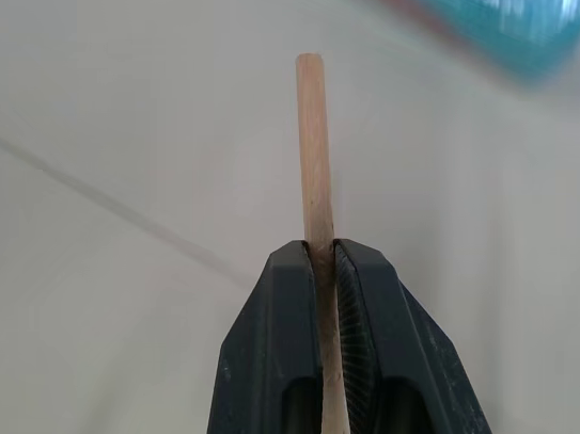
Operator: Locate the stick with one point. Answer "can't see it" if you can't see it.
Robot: 313,146
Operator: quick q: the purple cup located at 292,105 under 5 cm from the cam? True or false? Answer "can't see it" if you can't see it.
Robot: can't see it
